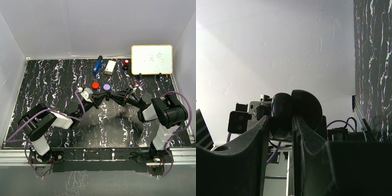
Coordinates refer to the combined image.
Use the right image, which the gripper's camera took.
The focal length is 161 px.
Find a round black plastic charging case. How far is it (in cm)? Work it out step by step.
Pixel: (298, 104)
Opposite edges: (291, 94), (321, 119)
Apparent size = √((321 − 291)² + (119 − 94)²) = 39 px
Physical size ≈ 4.0 cm
Depth = focal length × physical size ÷ apparent size = 161 × 4.0 ÷ 39 = 16.5 cm
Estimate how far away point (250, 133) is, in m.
0.097
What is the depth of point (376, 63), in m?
0.407
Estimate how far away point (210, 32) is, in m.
0.800
